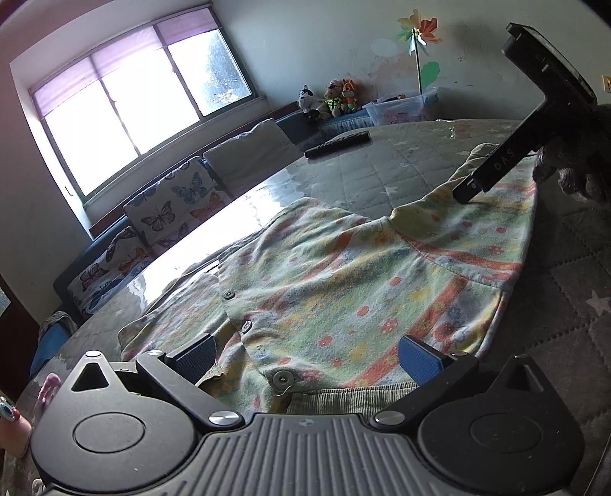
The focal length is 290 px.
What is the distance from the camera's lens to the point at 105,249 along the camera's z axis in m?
1.459

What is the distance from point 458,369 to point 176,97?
3.012 metres

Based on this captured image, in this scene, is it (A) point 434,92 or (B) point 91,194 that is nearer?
(A) point 434,92

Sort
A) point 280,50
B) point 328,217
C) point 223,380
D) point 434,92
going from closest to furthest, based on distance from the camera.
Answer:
point 223,380, point 328,217, point 434,92, point 280,50

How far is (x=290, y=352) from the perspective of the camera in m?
0.195

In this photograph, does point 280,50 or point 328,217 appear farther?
point 280,50

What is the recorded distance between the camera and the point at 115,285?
4.480ft

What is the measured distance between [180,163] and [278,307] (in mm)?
2146

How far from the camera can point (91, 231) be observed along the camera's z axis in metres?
1.619

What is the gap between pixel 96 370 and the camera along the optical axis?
0.075 meters

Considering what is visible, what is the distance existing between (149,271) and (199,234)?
0.128m

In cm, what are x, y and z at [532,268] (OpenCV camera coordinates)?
(16.3, 0.0, 15.9)

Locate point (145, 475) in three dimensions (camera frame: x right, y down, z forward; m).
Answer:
(-0.031, 0.039, 0.036)

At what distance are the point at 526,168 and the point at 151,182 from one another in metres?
2.432

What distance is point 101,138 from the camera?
6.131 feet

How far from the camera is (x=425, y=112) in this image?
1.289 meters

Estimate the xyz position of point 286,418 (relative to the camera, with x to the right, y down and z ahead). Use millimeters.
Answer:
(-5, 35, 60)

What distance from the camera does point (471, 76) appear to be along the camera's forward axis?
1.108 meters

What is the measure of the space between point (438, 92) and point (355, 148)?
128.1cm

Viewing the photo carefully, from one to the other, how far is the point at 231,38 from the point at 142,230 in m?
2.304

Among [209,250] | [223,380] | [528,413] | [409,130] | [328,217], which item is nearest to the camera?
[528,413]

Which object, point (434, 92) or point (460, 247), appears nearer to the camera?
point (460, 247)

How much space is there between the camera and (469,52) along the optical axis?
3.290ft
